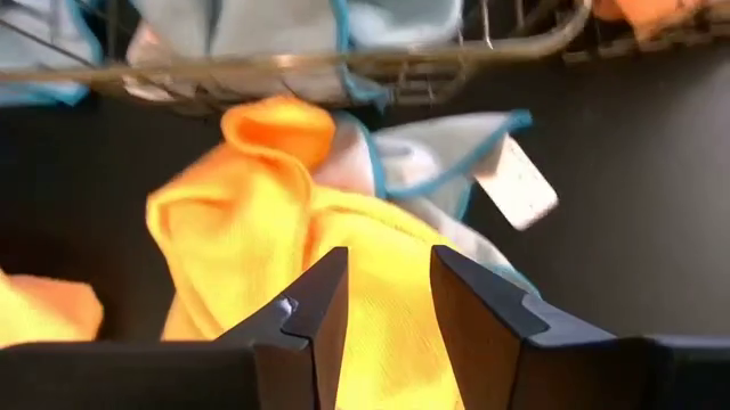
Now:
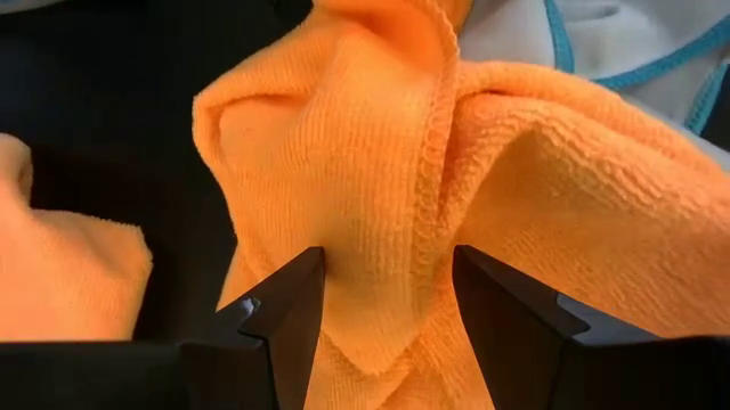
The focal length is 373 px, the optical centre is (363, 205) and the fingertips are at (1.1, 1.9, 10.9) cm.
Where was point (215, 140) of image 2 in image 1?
[165, 226]
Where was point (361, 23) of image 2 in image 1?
[260, 162]
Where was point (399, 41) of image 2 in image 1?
[282, 178]
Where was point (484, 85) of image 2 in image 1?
[328, 206]
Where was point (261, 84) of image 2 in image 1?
[200, 193]
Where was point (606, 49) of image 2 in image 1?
[406, 173]
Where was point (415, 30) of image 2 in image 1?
[291, 173]
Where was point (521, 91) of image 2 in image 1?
[347, 210]
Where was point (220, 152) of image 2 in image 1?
[170, 235]
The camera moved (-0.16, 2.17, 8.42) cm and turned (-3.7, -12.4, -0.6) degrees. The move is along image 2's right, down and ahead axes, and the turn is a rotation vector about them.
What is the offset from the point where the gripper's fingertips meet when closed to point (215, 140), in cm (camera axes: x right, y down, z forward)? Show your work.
In image 1: (165, 226)
Lens distortion: small
With the camera's turn undone = (165, 226) rotated by (3.7, 12.4, 0.6) degrees = (259, 200)
Disparity in y = 200 − 140 = 60 px
Pixels from centre = 200 − 205 = -5 px
Depth = (focal length × move down − pixels from centre × move ahead) / disparity = (373 × 2.17 − (-5) × 8.42) / 60 = (809.41 − (-42.1)) / 60 = 851.51 / 60 = 14.2 cm
Right of the camera = (x − centre x) × depth / focal length = (215 − 363) × 14.2 / 373 = -5.6 cm
Down from the camera = (y − centre y) × depth / focal length = (140 − 205) × 14.2 / 373 = -2.5 cm
Offset = (right, down, depth) − fingertips = (-5.6, -2.5, 14.2) − (1.1, 1.9, 10.9) = (-6.7, -4.4, 3.3) cm
Between the fingers? no
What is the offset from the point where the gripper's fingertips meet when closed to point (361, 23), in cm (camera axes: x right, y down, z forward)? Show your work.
In image 1: (260, 162)
Lens distortion: small
With the camera's turn undone = (260, 162) rotated by (3.7, 12.4, 0.6) degrees = (343, 139)
Disparity in y = 139 − 23 = 116 px
Pixels from centre = 139 − 205 = -66 px
Depth = (focal length × move down − pixels from centre × move ahead) / disparity = (373 × 2.17 − (-66) × 8.42) / 116 = (809.41 − (-555.72)) / 116 = 1365.13 / 116 = 11.8 cm
Right of the camera = (x − centre x) × depth / focal length = (361 − 363) × 11.8 / 373 = -0.1 cm
Down from the camera = (y − centre y) × depth / focal length = (23 − 205) × 11.8 / 373 = -5.8 cm
Offset = (right, down, depth) − fingertips = (-0.1, -5.8, 11.8) − (1.1, 1.9, 10.9) = (-1.2, -7.7, 0.9) cm
Between the fingers? no
